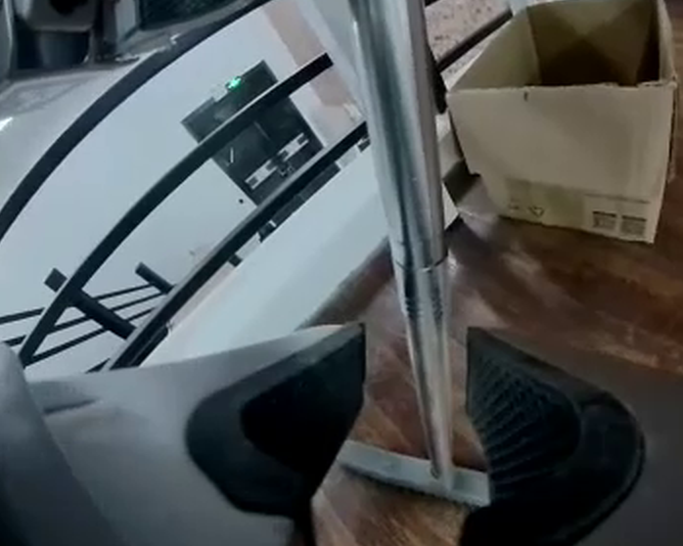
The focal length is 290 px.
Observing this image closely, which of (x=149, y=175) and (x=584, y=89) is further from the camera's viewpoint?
(x=149, y=175)

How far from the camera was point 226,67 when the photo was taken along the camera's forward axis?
3990 millimetres

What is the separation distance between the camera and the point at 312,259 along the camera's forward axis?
2.089 feet

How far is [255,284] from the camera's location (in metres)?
0.663

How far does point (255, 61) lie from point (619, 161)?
543.1 centimetres

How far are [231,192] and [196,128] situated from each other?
124.0 centimetres

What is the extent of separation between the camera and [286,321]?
66.2cm

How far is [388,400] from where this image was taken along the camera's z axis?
47.8cm

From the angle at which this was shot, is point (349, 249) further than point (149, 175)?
No

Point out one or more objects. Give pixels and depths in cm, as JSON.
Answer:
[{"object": "cardboard box", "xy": [572, 108], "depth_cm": 21.1}]

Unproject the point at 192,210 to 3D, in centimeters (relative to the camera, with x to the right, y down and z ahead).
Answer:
(-244.7, -90.7, 473.4)

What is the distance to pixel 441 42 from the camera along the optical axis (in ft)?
6.082

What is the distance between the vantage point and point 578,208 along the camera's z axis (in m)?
0.346

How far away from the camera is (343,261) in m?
0.660

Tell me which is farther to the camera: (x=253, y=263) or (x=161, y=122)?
(x=161, y=122)

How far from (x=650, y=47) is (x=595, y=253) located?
17.63 inches

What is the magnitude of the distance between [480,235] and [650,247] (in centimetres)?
30.2

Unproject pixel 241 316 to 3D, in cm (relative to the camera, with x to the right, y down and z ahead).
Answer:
(-20.6, 9.2, 64.0)
